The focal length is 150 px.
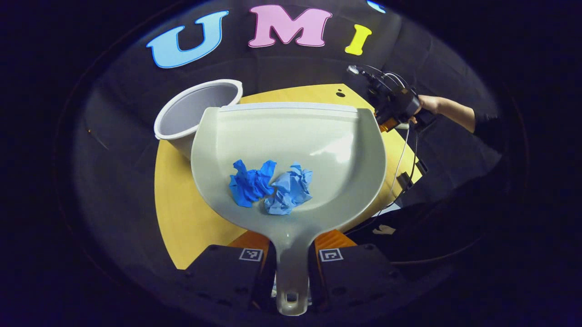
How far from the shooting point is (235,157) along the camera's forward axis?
14.2cm

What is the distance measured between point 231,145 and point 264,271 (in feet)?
0.43

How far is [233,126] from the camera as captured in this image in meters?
0.14

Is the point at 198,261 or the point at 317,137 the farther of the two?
the point at 317,137

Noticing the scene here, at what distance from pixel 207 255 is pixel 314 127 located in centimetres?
15.5

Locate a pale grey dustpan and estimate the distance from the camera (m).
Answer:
(291,136), 0.145 m

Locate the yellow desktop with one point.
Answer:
(182, 214)

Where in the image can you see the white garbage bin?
(200, 114)

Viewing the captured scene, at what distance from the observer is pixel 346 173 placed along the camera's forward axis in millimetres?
140

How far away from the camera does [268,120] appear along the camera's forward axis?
5.61 inches

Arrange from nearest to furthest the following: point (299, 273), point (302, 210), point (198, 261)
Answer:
point (198, 261) → point (299, 273) → point (302, 210)

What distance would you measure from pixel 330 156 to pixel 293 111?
0.07 m

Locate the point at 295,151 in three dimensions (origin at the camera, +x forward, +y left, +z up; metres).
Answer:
(0.146, -0.006, 0.017)

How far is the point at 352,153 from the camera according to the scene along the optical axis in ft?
0.47

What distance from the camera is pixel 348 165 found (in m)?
0.14

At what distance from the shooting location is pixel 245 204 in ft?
0.40

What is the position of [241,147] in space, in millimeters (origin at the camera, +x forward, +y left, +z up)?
(143, 51, 22)

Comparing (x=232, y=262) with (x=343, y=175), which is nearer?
(x=232, y=262)

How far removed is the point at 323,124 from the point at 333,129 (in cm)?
1.2

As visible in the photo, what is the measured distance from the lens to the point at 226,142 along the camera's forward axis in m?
0.14
